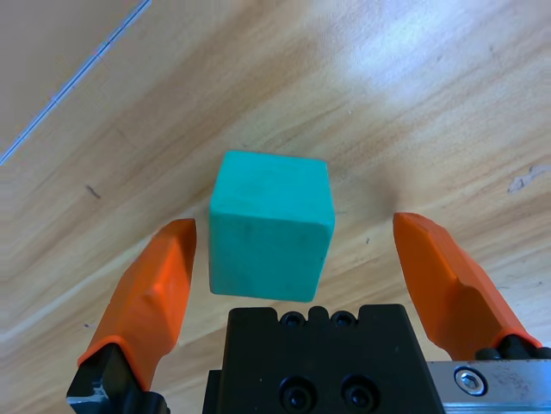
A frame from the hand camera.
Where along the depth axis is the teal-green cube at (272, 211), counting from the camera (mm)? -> 108
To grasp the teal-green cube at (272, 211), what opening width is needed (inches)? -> 1.6
